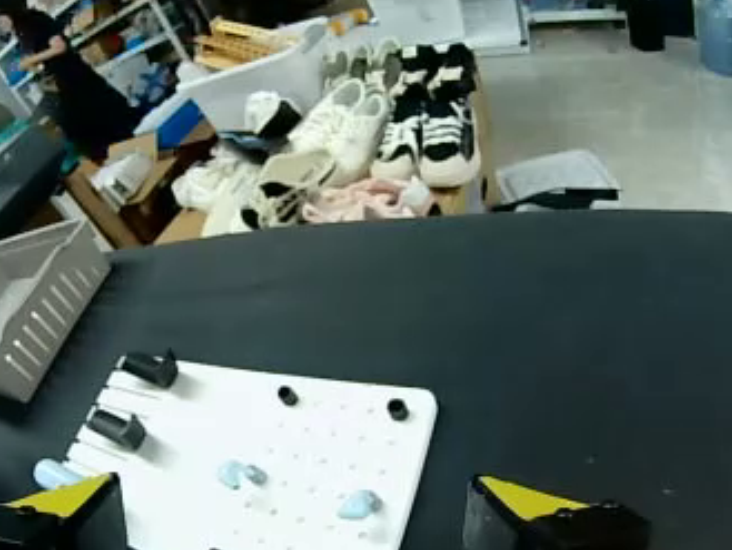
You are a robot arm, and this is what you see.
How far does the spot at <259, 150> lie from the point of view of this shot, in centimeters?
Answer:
The spot at <259, 150> sits about 101.6 cm away.
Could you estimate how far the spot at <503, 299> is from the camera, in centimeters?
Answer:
I'd say 33.4 cm.
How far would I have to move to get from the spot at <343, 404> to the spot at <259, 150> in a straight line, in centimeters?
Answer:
Estimated: 83.4 cm.
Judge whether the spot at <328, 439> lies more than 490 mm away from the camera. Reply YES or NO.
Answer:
NO
